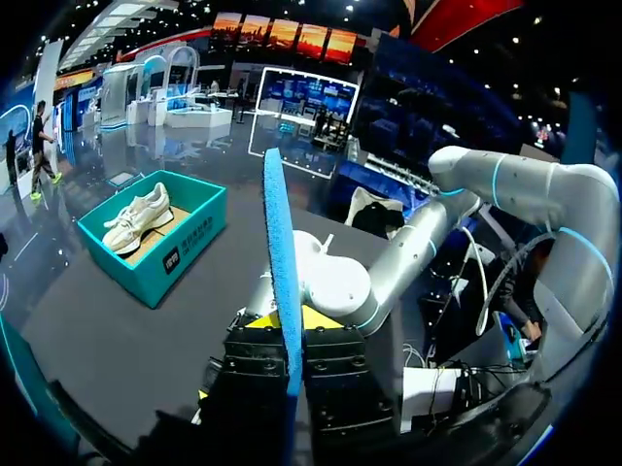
the depth at the spot at pixel (331, 340) (centimeters)?
Answer: 8.1
the depth at the spot at pixel (213, 74) (centimeters)?
Answer: 441.4
the depth at the spot at pixel (351, 86) (centimeters)?
Answer: 472.0
the depth at the spot at pixel (332, 361) (centimeters)?
Answer: 7.1
the depth at the spot at pixel (157, 210) (centimeters)?
Answer: 50.7
the depth at the spot at pixel (411, 251) (centimeters)?
Answer: 34.9
